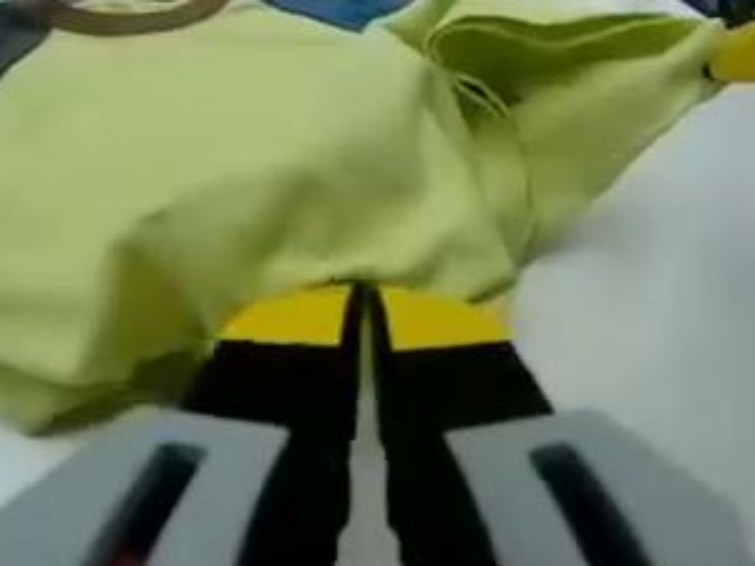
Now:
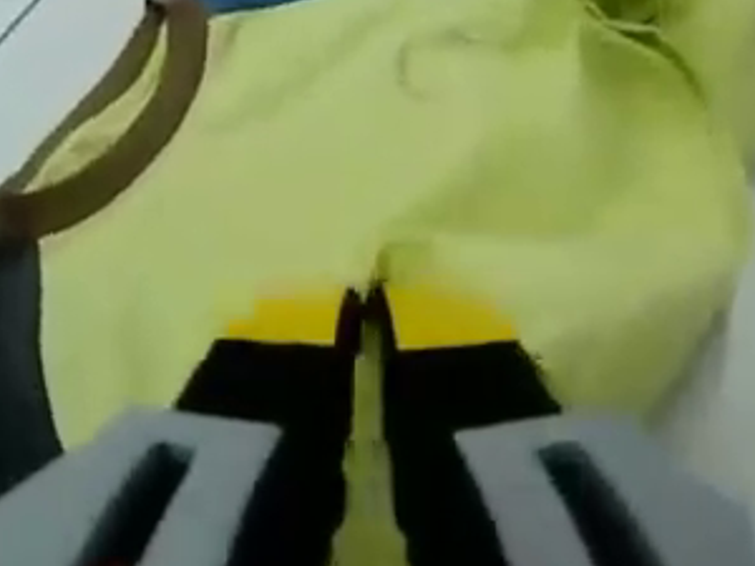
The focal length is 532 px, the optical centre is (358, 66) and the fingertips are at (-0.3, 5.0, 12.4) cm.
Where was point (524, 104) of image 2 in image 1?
[374, 106]
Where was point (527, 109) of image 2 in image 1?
[373, 110]
